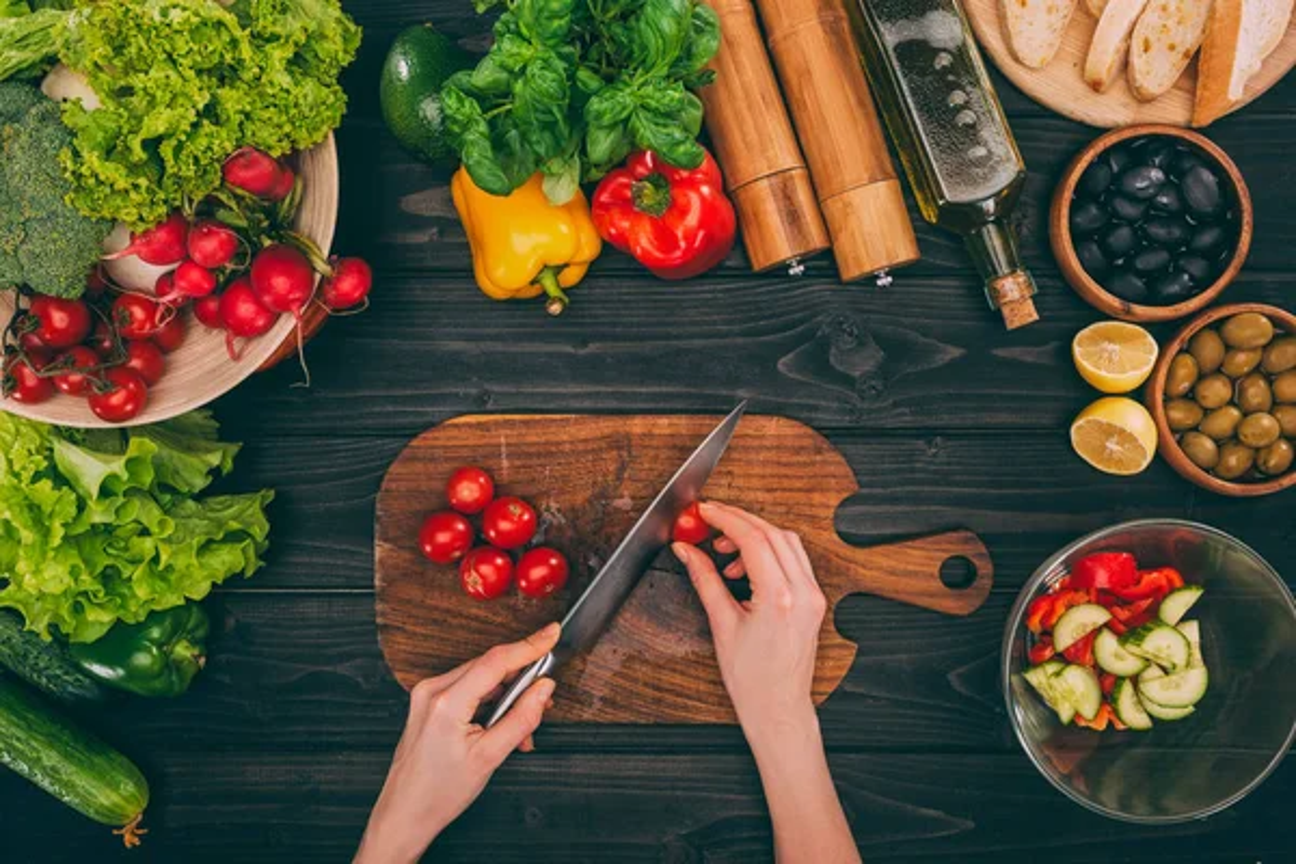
How wide do my fingers need to spread to hold the avocado in centimeters? Round it. Say it as you would aloud.
Answer:
Six centimetres.
Quick check: width of the wooden bowl of olives at pixel column 1150, row 223 in centimeters? Round it. Say it as you would aloud.
Answer:
Fourteen centimetres.
The red bell pepper at pixel column 666, row 214 width in centimeters? Round it. Say it as you would aloud.
Answer:
Ten centimetres.
From end to end, how long is the kitchen knife in centimeters? Round it. Say it as you would aloud.
Answer:
Twenty-eight centimetres.
Give me the width of the yellow bell pepper at pixel column 525, row 240, please. Use centimeters. Round it. Say it as you would aloud.
Answer:
Nine centimetres.
